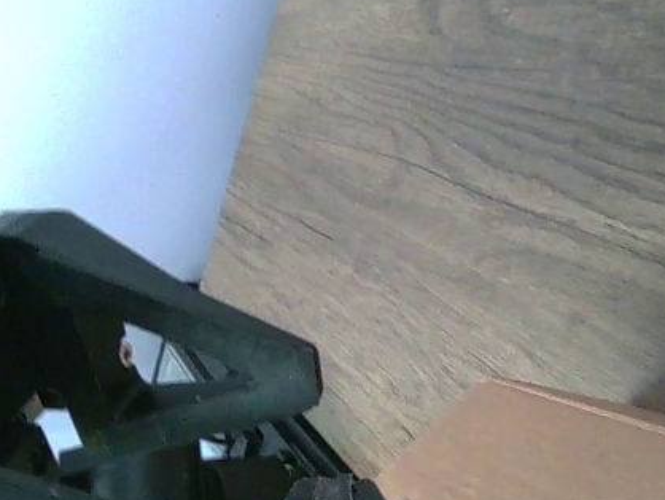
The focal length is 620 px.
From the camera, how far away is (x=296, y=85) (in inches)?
19.94

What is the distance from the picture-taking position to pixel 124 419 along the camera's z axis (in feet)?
0.508

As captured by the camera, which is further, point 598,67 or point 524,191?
point 524,191

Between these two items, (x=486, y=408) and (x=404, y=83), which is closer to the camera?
(x=486, y=408)

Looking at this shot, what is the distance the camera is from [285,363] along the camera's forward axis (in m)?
0.133

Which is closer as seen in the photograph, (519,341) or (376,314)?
(519,341)

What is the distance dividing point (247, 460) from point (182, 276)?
0.293 meters

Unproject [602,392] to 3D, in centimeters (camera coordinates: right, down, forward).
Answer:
(11.2, 5.9, 25.4)

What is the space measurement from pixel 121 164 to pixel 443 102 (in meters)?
0.342

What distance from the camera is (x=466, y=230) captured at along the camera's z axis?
330 mm

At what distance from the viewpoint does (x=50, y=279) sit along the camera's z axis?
138 millimetres

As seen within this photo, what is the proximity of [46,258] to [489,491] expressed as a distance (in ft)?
0.384

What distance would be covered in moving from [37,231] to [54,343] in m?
0.028

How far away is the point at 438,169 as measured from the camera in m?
0.355

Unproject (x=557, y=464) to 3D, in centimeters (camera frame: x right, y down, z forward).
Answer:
(5.5, 5.2, 14.8)

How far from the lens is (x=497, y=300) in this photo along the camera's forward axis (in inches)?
12.03

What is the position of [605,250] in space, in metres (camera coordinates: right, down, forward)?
(0.115, 0.001, 0.263)

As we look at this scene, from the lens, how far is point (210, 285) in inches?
23.10

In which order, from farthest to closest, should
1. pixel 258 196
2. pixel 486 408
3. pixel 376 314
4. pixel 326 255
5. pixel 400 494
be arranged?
pixel 258 196
pixel 326 255
pixel 376 314
pixel 486 408
pixel 400 494

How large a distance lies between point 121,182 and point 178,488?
341 mm

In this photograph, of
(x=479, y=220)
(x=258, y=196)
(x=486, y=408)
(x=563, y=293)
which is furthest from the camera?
(x=258, y=196)

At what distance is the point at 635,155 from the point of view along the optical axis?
25.9cm

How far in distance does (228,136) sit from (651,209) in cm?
45.2
